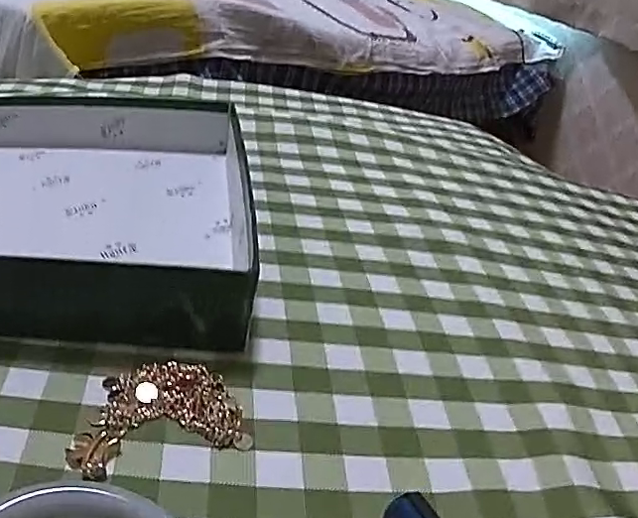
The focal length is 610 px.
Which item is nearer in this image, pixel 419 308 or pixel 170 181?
pixel 419 308

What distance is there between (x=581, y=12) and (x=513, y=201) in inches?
53.28

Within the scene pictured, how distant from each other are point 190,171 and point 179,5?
43.0 cm

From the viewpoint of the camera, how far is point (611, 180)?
160.2 cm

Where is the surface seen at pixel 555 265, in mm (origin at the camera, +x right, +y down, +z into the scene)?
(148, 0, 356)

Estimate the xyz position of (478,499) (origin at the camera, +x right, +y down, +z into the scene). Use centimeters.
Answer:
(5.6, 7.4, 18.4)

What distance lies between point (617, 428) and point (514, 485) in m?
0.074

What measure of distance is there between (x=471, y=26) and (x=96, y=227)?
1.334 metres

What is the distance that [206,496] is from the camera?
16.4 cm

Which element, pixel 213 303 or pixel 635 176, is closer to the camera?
pixel 213 303

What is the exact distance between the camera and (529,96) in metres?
1.439

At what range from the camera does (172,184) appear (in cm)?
34.3

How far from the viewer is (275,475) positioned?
0.176 m

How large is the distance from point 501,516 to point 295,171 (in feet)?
0.877

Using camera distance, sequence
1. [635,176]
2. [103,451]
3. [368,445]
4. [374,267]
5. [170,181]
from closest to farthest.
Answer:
[103,451], [368,445], [374,267], [170,181], [635,176]

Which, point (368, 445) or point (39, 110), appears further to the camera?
point (39, 110)

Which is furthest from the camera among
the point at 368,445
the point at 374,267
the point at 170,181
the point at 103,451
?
the point at 170,181

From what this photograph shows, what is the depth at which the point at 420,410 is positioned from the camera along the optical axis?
0.712 ft

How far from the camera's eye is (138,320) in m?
0.209

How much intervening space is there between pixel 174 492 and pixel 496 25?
1.598 metres

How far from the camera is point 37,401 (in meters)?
0.181

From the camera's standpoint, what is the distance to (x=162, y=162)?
36.9 centimetres

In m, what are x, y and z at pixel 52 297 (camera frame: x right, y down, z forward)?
(-0.093, 0.013, 0.198)
